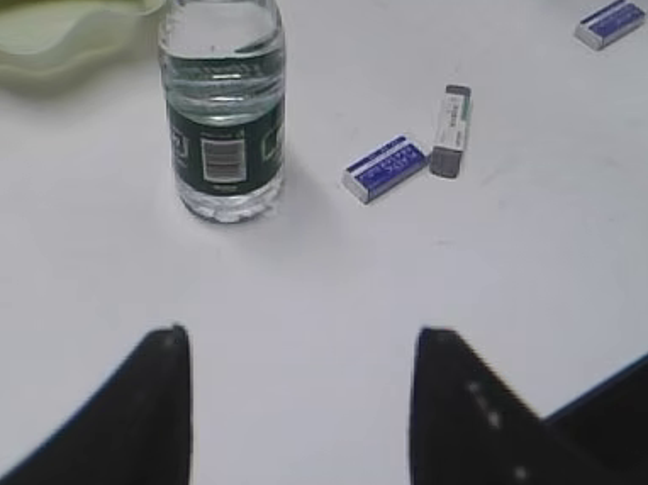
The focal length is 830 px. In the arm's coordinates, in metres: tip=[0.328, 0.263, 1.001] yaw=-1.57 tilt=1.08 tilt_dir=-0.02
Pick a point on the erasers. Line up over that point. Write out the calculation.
Erasers: at (387, 168)
Going straight down, the gripper lands: below the picture
Gap right in the picture ≈ 0.059 m
Gap up in the picture ≈ 0.242 m
Picture right, in the arm's axes = (cos(yaw), sin(yaw)) = (cos(-1.57), sin(-1.57)) = (0.001, -1.000)
Picture up, in the arm's axes = (-sin(yaw), cos(yaw)) = (1.000, 0.001)
Move = gap right × picture right + gap up × picture up = 0.059 × (0.001, -1.000) + 0.242 × (1.000, 0.001) = (0.242, -0.059) m
New position = tip + move = (0.328, 0.263) + (0.242, -0.059) = (0.570, 0.204) m
Distance to move = √(0.242² + (-0.059)²) = 0.249 m
Lined up before the move (within 0.02 m)? 0.249 ≥ 0.02, so no
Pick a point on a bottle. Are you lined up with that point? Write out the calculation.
Bottle: at (221, 77)
Going straight down, the gripper lands: below the picture
Gap right in the picture ≈ -0.027 m
Gap up in the picture ≈ 0.214 m
Picture right, in the arm's axes = (cos(yaw), sin(yaw)) = (cos(-1.57), sin(-1.57)) = (0.001, -1.000)
Picture up, in the arm's axes = (-sin(yaw), cos(yaw)) = (1.000, 0.001)
Move = gap right × picture right + gap up × picture up = -0.027 × (0.001, -1.000) + 0.214 × (1.000, 0.001) = (0.214, 0.027) m
New position = tip + move = (0.328, 0.263) + (0.214, 0.027) = (0.542, 0.290) m
Distance to move = √(0.214² + 0.027²) = 0.216 m
Lined up (within 0.02 m)? 0.216 ≥ 0.02, so no
